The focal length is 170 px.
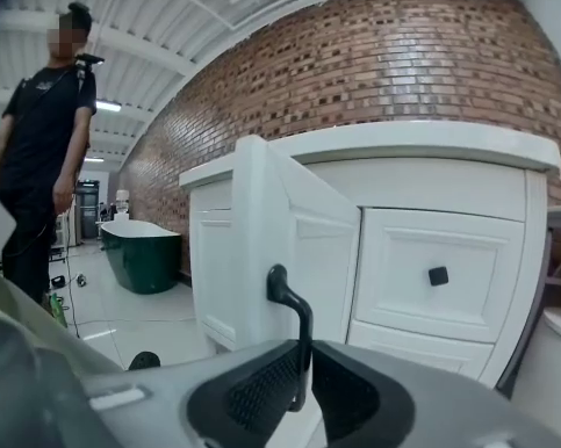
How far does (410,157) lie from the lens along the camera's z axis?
0.834 feet

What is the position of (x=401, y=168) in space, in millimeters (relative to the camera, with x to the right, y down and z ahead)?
(206, -104, 264)

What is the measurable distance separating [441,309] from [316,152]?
0.370 metres

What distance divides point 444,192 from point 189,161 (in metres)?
1.912

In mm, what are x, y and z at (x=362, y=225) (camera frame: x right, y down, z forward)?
(150, 0, 300)

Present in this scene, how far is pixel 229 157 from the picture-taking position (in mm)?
472

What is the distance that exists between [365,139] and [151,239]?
1.737 m

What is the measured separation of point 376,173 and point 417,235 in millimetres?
131

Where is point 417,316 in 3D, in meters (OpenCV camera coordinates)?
(0.242, 0.159, 0.227)

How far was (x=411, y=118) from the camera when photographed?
2.038 feet

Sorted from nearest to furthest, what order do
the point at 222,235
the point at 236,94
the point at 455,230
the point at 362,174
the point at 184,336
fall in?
the point at 455,230 → the point at 362,174 → the point at 222,235 → the point at 184,336 → the point at 236,94

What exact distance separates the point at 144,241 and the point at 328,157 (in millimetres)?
1679

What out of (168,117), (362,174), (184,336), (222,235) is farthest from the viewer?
(168,117)

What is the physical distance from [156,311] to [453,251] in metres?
1.600

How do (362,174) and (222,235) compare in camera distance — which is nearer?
(362,174)

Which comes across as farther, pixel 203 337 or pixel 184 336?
pixel 184 336

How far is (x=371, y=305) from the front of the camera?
27.9 centimetres

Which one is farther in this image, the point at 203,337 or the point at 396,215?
the point at 203,337

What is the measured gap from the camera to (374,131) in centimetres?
26.2

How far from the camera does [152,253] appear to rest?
4.672 feet

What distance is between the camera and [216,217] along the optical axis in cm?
56.0

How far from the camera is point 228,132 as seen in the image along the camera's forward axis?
131.7 centimetres

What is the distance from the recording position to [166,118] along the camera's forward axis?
2209 mm
